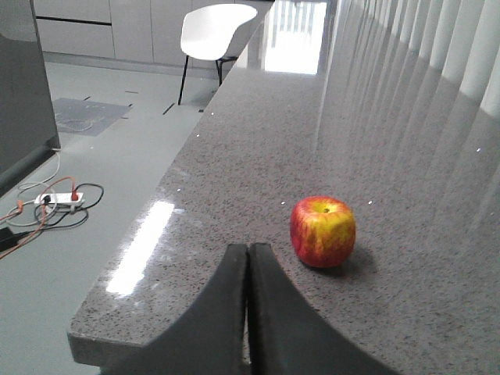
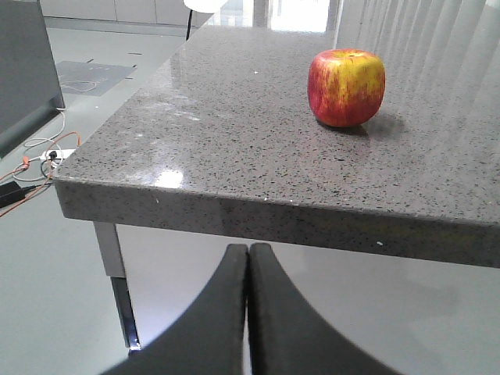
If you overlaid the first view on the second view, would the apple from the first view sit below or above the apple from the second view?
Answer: below
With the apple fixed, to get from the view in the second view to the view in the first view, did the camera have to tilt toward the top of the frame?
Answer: yes
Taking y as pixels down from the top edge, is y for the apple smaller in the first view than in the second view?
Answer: no
